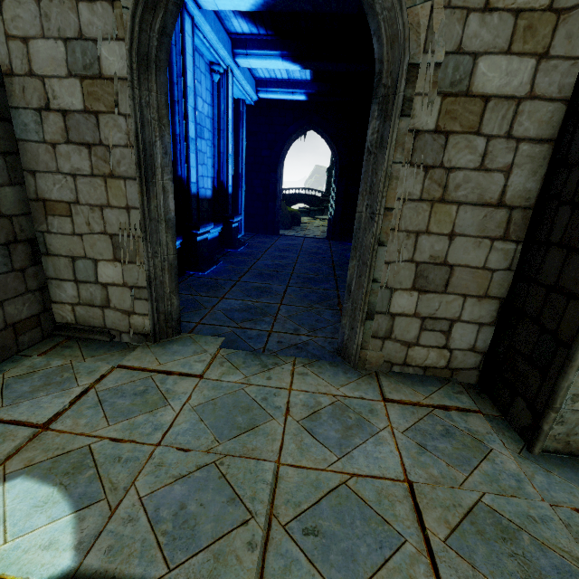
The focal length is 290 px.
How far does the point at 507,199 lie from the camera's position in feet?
9.98

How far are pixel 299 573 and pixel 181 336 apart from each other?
3.19 m

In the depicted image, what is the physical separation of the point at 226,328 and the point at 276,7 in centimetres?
677

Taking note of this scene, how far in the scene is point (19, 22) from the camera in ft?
9.84

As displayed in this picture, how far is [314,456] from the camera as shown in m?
2.55

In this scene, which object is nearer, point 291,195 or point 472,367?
point 472,367

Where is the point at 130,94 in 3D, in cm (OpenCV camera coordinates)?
(-169, -207, 308)

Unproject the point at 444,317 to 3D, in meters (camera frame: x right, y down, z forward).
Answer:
(1.89, 0.34, 3.52)

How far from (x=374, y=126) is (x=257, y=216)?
11604 millimetres

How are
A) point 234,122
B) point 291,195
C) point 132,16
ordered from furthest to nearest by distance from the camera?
point 291,195 > point 234,122 > point 132,16

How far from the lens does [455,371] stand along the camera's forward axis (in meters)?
3.74

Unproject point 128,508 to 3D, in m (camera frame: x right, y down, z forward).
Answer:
(-1.11, 1.52, 2.00)

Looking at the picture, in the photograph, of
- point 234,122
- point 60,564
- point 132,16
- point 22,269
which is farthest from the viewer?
point 234,122

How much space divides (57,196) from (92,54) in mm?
1621

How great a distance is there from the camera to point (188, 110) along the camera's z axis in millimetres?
6602

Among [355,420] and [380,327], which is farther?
[380,327]

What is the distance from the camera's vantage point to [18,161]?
3.43m

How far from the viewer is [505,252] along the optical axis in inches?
127

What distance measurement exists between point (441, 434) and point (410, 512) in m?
0.99

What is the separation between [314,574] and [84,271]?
4048 millimetres

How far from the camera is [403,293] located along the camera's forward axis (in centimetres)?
348

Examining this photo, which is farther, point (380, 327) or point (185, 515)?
point (380, 327)

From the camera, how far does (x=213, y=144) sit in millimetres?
9281
